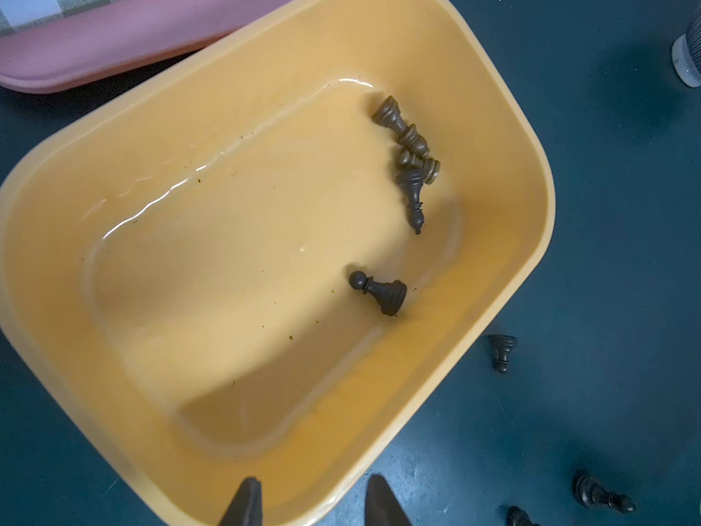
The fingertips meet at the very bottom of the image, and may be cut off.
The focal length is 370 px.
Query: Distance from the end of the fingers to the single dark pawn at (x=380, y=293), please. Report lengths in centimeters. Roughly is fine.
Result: Approx. 14 centimeters
